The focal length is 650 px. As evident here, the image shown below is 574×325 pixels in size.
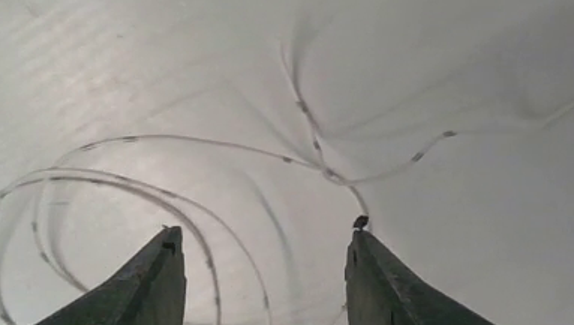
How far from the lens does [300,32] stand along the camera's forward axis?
7.57 inches

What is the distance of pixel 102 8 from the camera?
0.199 meters

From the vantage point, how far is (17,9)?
7.98 inches

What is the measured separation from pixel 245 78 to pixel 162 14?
3.2 centimetres

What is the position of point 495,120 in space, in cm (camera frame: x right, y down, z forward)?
(6.1, -1.2, 19.1)

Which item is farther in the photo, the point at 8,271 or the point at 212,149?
the point at 8,271

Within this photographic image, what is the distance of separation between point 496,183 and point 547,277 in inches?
1.37

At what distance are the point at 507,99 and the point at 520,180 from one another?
2.5cm

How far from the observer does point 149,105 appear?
205mm

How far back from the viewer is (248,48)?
196 mm

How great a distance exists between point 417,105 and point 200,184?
0.073m

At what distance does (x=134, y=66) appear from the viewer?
20.2 centimetres

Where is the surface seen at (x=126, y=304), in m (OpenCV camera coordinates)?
(-0.024, 0.021, 0.095)

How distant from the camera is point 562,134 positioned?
0.190 metres

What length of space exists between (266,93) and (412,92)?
0.145 ft

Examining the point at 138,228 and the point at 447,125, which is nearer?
the point at 447,125

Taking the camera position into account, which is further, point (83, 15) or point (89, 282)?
point (89, 282)

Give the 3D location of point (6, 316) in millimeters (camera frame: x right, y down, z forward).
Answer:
(-103, 57, 234)

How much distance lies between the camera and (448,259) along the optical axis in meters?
0.204

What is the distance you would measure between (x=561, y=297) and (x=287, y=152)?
0.318 ft

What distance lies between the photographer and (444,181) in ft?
0.651
